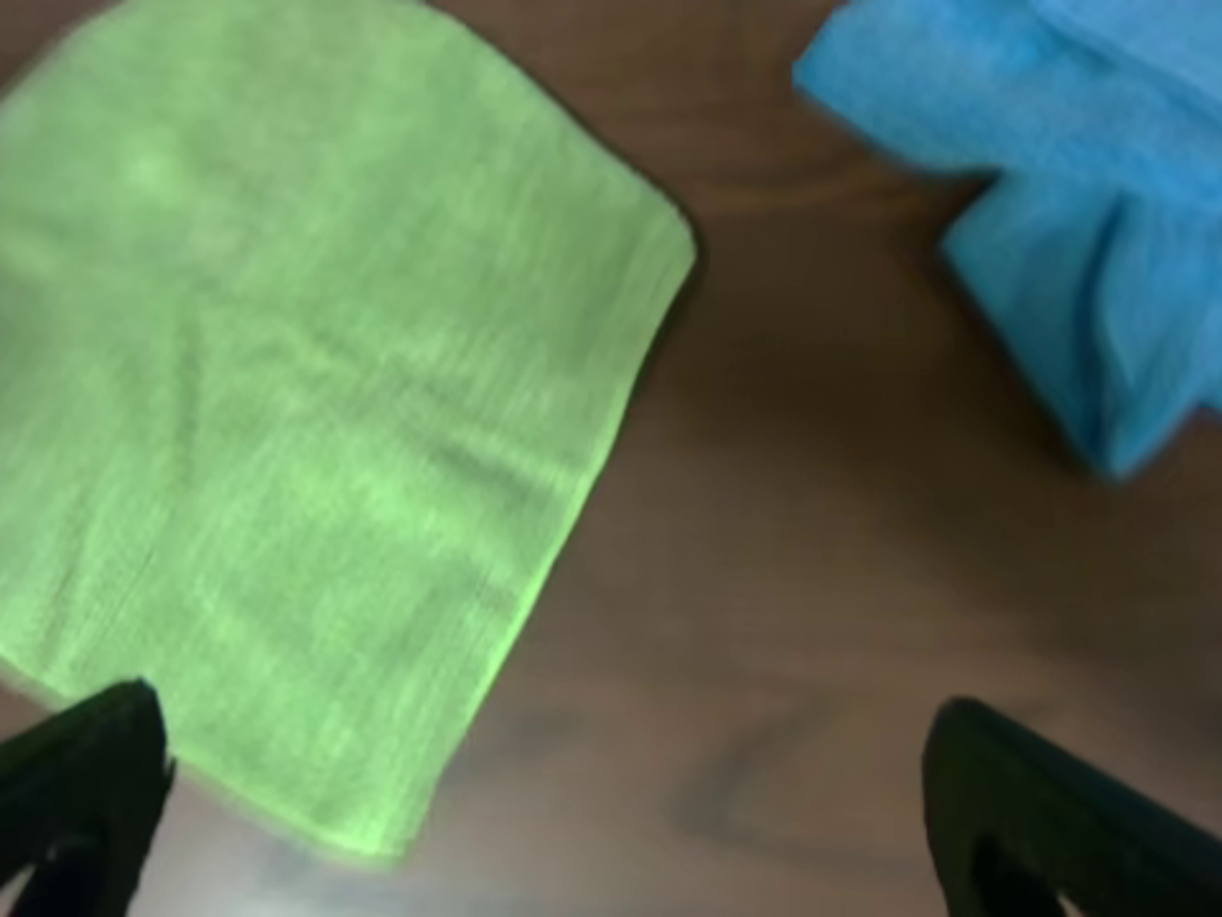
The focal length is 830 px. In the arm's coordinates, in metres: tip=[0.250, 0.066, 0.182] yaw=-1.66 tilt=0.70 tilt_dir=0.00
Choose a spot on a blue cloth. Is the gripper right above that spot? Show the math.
Blue cloth: pixel (1154, 250)
Spot straight below the gripper: (580, 706)
Error right in the picture ≈ 0.197 m
Error up in the picture ≈ 0.151 m
Picture right, in the arm's axes = (cos(yaw), sin(yaw)) = (cos(-1.66), sin(-1.66)) = (-0.089, -0.996)
Picture up, in the arm's axes = (-sin(yaw), cos(yaw)) = (0.996, -0.089)
Move = error right × picture right + error up × picture up = 0.197 × (-0.089, -0.996) + 0.151 × (0.996, -0.089) = (0.133, -0.210) m
Target = tip + move = (0.250, 0.066) + (0.133, -0.210) = (0.383, -0.144) m
Distance to move = √(0.133² + (-0.210)²) = 0.249 m
Lined up (within 0.02 m)? 0.249 ≥ 0.02, so no
